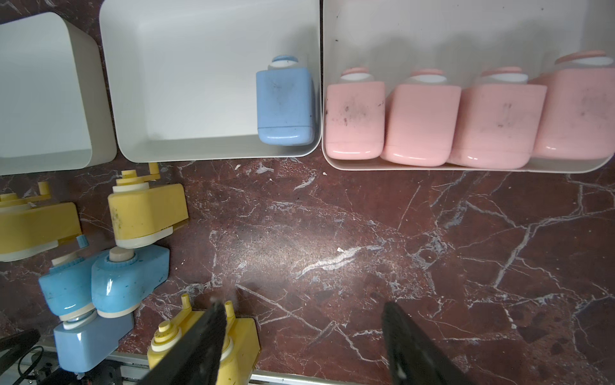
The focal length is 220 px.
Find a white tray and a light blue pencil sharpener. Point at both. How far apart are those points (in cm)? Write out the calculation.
White tray: pixel (394, 36), depth ≈ 24.7 cm
Light blue pencil sharpener: pixel (285, 84), depth ≈ 20.0 cm
Difference across the image ≈ 14.1 cm
Depth difference = 24.7 - 20.0 = 4.7 cm
Distance = √(difference across the image² + depth difference²) = √(14.1² + 4.7²) = 14.9 cm
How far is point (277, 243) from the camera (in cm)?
31.3
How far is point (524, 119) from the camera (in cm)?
17.2
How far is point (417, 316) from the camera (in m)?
0.295
